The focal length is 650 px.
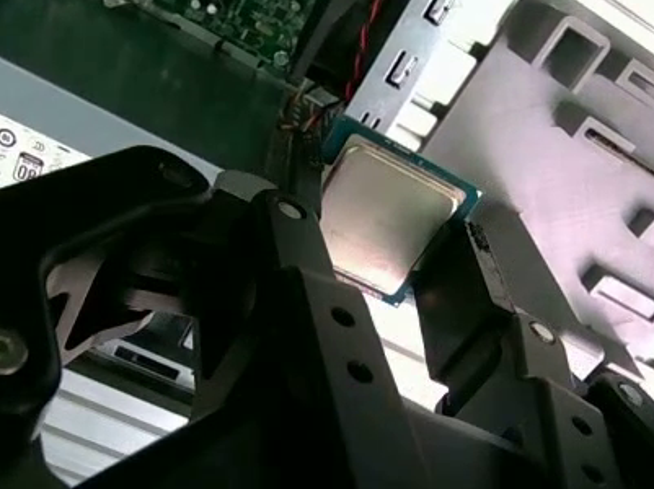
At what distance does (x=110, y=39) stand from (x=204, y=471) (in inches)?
10.12

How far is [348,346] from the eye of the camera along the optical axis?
0.275 feet

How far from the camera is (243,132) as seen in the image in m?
0.273

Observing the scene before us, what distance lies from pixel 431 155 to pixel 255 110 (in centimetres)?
12.9

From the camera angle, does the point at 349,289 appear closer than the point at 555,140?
Yes

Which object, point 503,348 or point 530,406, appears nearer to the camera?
point 530,406

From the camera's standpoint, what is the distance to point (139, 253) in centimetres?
10.5

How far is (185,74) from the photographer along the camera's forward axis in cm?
29.8

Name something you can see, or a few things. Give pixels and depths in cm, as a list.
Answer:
- single cpu [392, 219]: 14.8 cm

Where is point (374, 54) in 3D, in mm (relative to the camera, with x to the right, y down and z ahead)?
(15, -60, 203)

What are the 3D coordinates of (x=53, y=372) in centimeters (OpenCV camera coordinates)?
(-2.9, 1.3, 6.8)

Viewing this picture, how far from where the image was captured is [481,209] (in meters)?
0.405

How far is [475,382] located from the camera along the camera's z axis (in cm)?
12.2

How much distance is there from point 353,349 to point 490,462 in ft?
0.078

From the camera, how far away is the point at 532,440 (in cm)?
9.1

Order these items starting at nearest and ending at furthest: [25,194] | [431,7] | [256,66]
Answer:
[25,194] → [431,7] → [256,66]

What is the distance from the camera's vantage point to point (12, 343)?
2.68 inches

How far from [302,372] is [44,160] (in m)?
0.186
